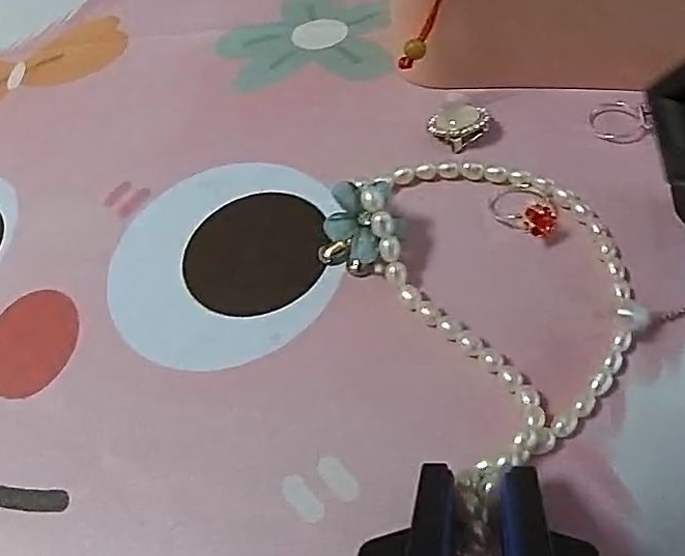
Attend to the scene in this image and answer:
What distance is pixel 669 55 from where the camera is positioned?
0.180m

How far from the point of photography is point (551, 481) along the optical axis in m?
0.124

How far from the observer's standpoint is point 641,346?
139 mm

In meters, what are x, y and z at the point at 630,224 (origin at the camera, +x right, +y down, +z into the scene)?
(0.077, -0.016, 0.161)

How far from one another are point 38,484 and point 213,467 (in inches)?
1.87

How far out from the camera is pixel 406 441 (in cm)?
13.4

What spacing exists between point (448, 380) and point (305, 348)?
0.035 meters

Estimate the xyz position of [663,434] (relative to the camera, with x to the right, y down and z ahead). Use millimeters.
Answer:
(70, 34, 125)

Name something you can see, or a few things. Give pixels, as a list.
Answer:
- pearl necklace [522, 393]
- red-stone ring [533, 217]

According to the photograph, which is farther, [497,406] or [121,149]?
[121,149]

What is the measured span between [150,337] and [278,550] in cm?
6.4

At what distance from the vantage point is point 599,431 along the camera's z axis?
0.129 m

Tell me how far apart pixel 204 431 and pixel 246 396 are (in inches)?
0.50

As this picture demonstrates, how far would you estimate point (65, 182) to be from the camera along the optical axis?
200 mm

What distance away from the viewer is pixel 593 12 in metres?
0.172

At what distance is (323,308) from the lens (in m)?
0.157

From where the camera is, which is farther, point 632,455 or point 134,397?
point 134,397

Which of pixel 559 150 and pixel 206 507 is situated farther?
pixel 559 150
